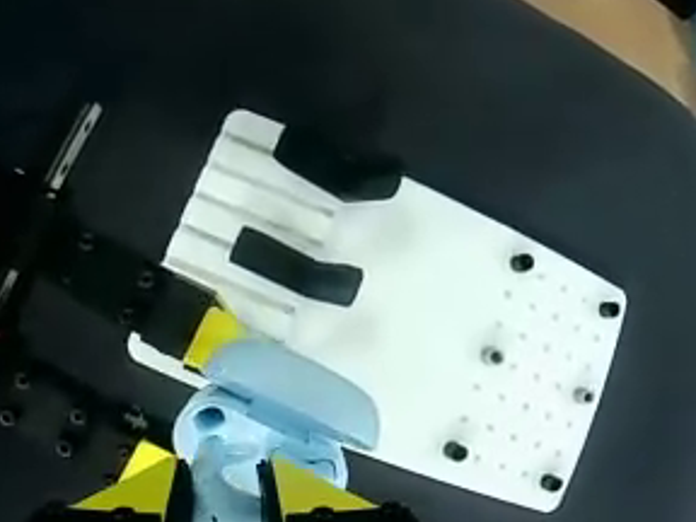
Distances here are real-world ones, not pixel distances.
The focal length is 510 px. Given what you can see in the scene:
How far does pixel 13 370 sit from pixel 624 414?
37.4 cm

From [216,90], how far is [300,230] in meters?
0.102

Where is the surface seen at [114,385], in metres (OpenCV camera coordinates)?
(-0.128, 0.070, 0.259)

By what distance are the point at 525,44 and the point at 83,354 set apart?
36.9 cm

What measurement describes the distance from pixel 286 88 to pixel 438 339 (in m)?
0.176

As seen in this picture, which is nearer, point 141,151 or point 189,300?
point 189,300

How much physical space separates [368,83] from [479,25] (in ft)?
0.354

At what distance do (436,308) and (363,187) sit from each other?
0.276 feet

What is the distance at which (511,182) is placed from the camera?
32.6 centimetres

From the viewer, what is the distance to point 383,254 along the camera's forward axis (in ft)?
0.964

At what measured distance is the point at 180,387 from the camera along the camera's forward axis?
0.874ft

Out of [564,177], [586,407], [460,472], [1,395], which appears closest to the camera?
[1,395]

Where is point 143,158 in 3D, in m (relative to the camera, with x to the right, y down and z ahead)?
(-0.117, -0.062, 0.278)

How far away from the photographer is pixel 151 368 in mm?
264

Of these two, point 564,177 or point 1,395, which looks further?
point 564,177

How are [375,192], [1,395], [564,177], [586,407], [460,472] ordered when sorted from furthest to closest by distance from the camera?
[564,177]
[586,407]
[460,472]
[375,192]
[1,395]

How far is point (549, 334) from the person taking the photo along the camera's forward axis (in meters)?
0.312

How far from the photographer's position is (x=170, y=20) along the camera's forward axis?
29.3 cm

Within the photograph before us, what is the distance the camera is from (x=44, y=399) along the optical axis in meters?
0.125

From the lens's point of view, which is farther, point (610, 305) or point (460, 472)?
point (610, 305)

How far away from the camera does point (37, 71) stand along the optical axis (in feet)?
0.886

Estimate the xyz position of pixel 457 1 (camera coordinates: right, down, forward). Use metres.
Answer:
(0.089, -0.191, 0.340)

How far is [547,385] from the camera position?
0.307m
